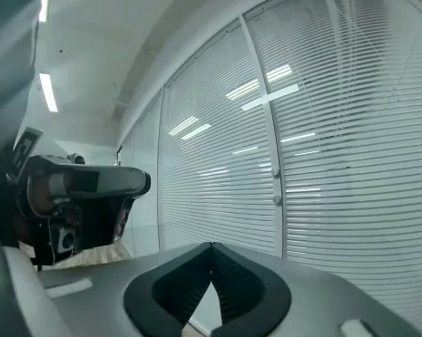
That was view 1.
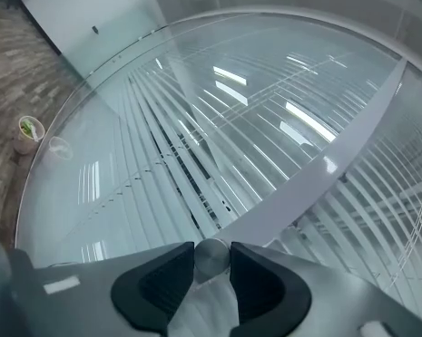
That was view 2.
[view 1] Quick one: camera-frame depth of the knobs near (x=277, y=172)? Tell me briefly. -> Around 46.6cm.
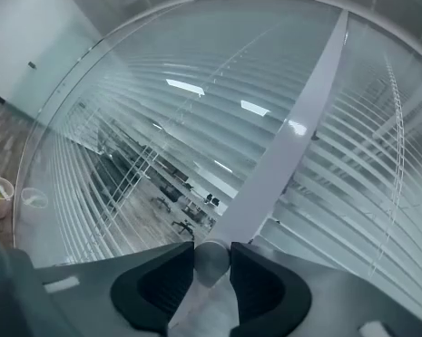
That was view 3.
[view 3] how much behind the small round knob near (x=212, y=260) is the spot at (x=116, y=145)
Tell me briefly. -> Approximately 13.3cm.
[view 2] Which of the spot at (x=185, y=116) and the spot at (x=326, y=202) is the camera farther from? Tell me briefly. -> The farther one is the spot at (x=185, y=116).
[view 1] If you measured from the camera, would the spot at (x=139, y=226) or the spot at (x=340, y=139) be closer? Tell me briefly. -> The spot at (x=340, y=139) is nearer.
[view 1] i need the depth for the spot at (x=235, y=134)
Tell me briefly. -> Around 66.0cm.
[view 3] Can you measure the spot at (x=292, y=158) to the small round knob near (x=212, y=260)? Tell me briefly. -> Looks like 11.6cm.
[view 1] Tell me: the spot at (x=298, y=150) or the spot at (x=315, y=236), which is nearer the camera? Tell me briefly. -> The closer one is the spot at (x=315, y=236).
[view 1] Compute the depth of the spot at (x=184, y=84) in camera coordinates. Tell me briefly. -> 112.5cm or so.
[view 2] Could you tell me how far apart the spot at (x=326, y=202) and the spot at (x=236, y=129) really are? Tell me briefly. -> My estimate is 15.4cm.
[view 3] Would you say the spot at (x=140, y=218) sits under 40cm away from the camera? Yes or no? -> Yes
